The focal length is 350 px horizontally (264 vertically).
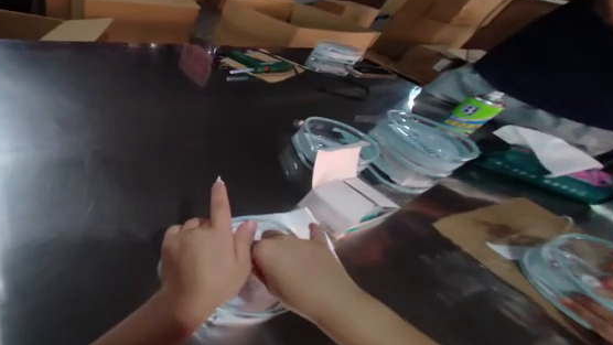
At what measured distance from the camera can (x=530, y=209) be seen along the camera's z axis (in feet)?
2.902

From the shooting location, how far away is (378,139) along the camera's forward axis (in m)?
0.761

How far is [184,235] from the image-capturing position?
0.337m

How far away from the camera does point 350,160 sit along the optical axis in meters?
0.605

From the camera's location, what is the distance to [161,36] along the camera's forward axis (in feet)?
5.480

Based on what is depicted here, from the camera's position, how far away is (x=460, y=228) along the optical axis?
2.410ft

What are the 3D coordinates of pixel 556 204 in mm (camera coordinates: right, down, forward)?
(500, 80, 1066)

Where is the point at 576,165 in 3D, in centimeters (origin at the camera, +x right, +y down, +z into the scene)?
(49.4, -3.2, 97.0)

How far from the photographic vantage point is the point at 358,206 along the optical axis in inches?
22.12

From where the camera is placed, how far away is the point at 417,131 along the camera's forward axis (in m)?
0.782

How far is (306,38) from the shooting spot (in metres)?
1.590
